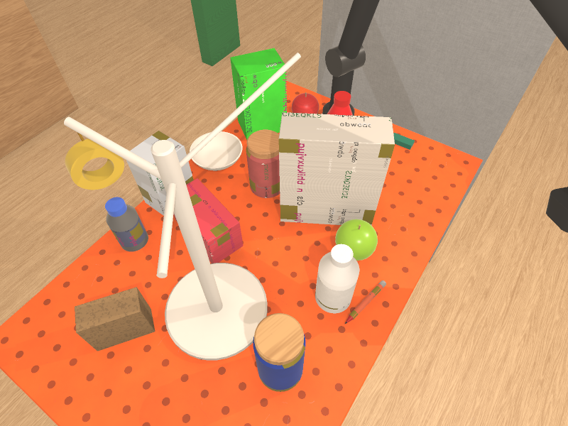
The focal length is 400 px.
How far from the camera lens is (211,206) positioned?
0.671 meters

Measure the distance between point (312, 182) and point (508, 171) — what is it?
57.72 inches

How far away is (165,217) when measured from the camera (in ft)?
1.161

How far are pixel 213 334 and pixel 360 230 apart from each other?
0.280 m

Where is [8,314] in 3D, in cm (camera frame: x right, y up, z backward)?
(-94.5, -34.8, -138.4)

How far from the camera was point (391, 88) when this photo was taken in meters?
1.085

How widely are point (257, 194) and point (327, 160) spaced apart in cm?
20.5

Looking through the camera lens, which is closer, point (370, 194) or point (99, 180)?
point (99, 180)

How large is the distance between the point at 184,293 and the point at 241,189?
24.1 centimetres

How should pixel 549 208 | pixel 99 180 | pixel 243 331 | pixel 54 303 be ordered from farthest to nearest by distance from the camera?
1. pixel 54 303
2. pixel 243 331
3. pixel 549 208
4. pixel 99 180

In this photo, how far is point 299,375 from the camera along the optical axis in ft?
1.779

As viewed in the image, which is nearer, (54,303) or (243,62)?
(54,303)

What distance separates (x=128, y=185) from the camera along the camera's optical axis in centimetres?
173.3

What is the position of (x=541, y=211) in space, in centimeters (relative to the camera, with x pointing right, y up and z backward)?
(104.4, 0.4, -163.3)

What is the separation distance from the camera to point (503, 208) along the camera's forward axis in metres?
1.646

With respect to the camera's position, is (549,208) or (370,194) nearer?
(549,208)

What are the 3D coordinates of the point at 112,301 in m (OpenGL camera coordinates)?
(-0.240, -0.124, -0.564)

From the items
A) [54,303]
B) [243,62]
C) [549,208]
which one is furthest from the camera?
[243,62]

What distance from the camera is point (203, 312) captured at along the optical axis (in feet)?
2.039

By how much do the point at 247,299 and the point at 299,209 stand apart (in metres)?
0.181

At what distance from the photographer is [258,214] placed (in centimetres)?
75.2

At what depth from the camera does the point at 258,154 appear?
0.681 m

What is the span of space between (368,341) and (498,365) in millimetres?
908
